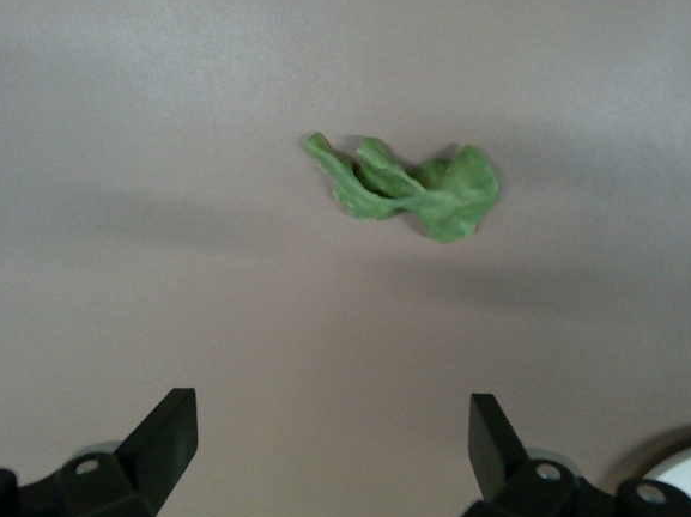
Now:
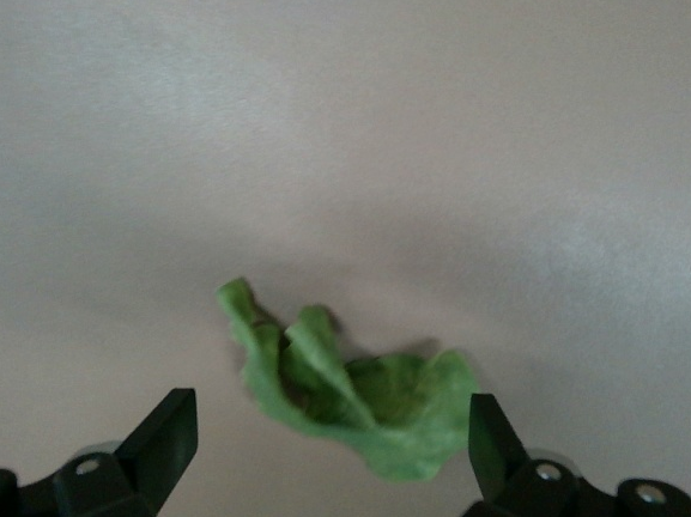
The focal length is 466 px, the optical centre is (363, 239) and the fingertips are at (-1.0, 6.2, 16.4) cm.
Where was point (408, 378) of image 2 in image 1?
[441, 168]
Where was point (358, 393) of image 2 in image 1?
[410, 175]
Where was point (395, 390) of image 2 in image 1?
[434, 174]
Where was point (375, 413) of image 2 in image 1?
[423, 186]
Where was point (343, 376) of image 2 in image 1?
[398, 168]
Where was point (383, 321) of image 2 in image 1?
[418, 141]
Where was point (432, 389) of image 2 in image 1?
[457, 167]
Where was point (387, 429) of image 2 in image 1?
[432, 190]
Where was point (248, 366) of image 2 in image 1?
[338, 182]
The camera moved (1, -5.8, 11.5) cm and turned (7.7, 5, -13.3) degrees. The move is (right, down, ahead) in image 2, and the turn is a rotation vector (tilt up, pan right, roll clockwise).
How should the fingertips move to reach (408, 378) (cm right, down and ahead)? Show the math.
Match in image 1: (441, 168)
Lens distortion: small
Corrected for the turn = (441, 168) rotated by (-7.7, -5, 13.3) degrees = (406, 246)
Shift in y = 246 − 378 = -132 px
Pixels from centre = 246 − 239 = 7 px
Depth = (focal length × move down − pixels from centre × move ahead) ÷ shift = (466 × (-5.8) − 7 × 11.5) ÷ (-132) = (-2702.8 − 80.5) ÷ (-132) = -2783.3 ÷ (-132) = 21.1 cm
Right of the camera = (x − centre x) × depth ÷ focal length = (408 − 363) × 21.1 ÷ 466 = 2.0 cm
Down from the camera = (y − centre y) × depth ÷ focal length = (378 − 239) × 21.1 ÷ 466 = 6.3 cm
From the fingertips = (right, down, depth) − fingertips = (2.0, 6.3, 21.1) − (-1.0, 6.2, 16.4) = (3.0, 0.1, 4.7) cm
Between the fingers? no
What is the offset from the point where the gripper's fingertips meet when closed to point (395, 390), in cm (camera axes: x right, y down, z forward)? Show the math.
Match in image 1: (434, 174)
Lens distortion: small
Corrected for the turn = (434, 174) rotated by (-7.7, -5, 13.3) degrees = (398, 250)
Shift in y = 250 − 390 = -140 px
Pixels from centre = 250 − 239 = 11 px
Depth = (focal length × move down − pixels from centre × move ahead) ÷ shift = (466 × (-5.8) − 11 × 11.5) ÷ (-140) = (-2702.8 − 126.5) ÷ (-140) = -2829.3 ÷ (-140) = 20.2 cm
Right of the camera = (x − centre x) × depth ÷ focal length = (395 − 363) × 20.2 ÷ 466 = 1.4 cm
Down from the camera = (y − centre y) × depth ÷ focal length = (390 − 239) × 20.2 ÷ 466 = 6.5 cm
From the fingertips = (right, down, depth) − fingertips = (1.4, 6.5, 20.2) − (-1.0, 6.2, 16.4) = (2.4, 0.3, 3.8) cm
Between the fingers? no
